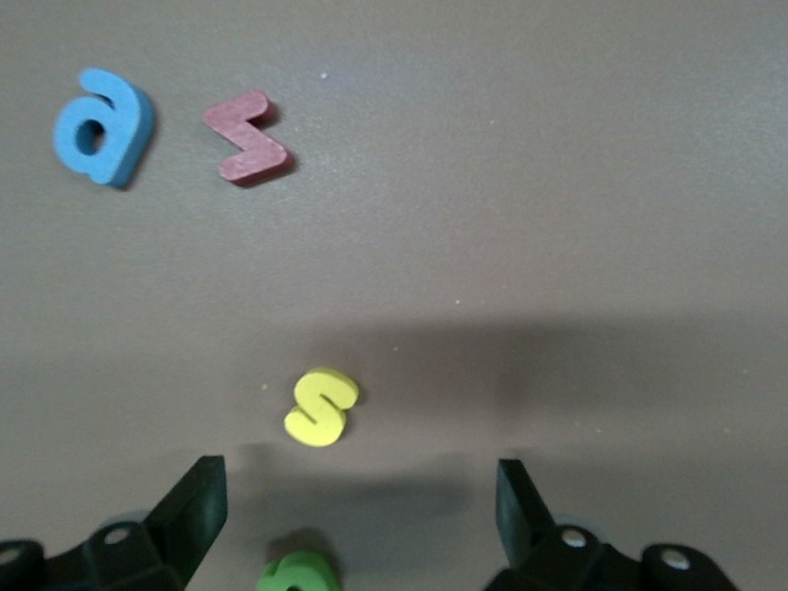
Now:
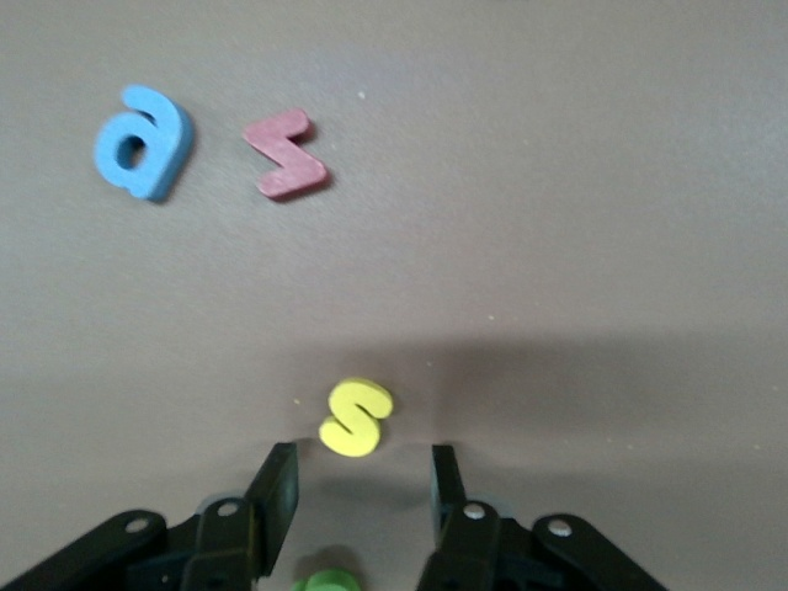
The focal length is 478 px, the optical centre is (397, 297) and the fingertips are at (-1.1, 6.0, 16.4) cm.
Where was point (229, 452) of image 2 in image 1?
[190, 443]
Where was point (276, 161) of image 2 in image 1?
[237, 145]
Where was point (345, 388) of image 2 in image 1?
[310, 378]
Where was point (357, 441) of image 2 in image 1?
[321, 431]
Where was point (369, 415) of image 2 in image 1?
[333, 406]
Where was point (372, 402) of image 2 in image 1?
[337, 392]
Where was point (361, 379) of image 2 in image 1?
[326, 369]
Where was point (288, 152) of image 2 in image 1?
[248, 135]
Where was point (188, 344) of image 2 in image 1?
[156, 330]
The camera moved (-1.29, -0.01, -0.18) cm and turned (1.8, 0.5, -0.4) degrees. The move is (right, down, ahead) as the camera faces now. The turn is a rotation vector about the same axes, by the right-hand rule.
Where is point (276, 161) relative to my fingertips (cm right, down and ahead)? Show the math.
In image 1: (237, 145)
Lens distortion: small
With the camera's turn undone = (237, 145) rotated by (-1.8, -0.5, 0.4) degrees = (235, 160)
Shift in x = 235 - 276 = -41 px
Pixels from centre = 235 - 397 = -162 px
Depth = (focal length * move right - pixels from centre * move ahead) / shift = (478 * (-1.29) - (-162) * (-0.18)) / (-41) = (-616.62 - 29.16) / (-41) = -645.78 / (-41) = 15.8 cm
Right of the camera = (x - centre x) * depth / focal length = (276 - 397) * 15.8 / 478 = -4.0 cm
Down from the camera = (y - centre y) * depth / focal length = (161 - 297) * 15.8 / 478 = -4.5 cm
From the fingertips = (right, down, depth) - fingertips = (-4.0, -4.5, 15.8) - (-1.1, 6.0, 16.4) = (-2.9, -10.5, -0.6) cm
If I closed now, would that point be between the fingertips? no
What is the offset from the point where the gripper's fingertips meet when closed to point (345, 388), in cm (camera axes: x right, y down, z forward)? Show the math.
In image 1: (310, 378)
Lens distortion: small
With the camera's turn undone = (310, 378) rotated by (-1.8, -0.5, 0.4) degrees = (305, 393)
Shift in x = 305 - 345 = -40 px
Pixels from centre = 305 - 397 = -92 px
Depth = (focal length * move right - pixels from centre * move ahead) / shift = (478 * (-1.29) - (-92) * (-0.18)) / (-40) = (-616.62 - 16.56) / (-40) = -633.18 / (-40) = 15.8 cm
Right of the camera = (x - centre x) * depth / focal length = (345 - 397) * 15.8 / 478 = -1.7 cm
Down from the camera = (y - centre y) * depth / focal length = (388 - 297) * 15.8 / 478 = 3.0 cm
From the fingertips = (right, down, depth) - fingertips = (-1.7, 3.0, 15.8) - (-1.1, 6.0, 16.4) = (-0.6, -3.0, -0.6) cm
If I closed now, would that point be between the fingertips? no
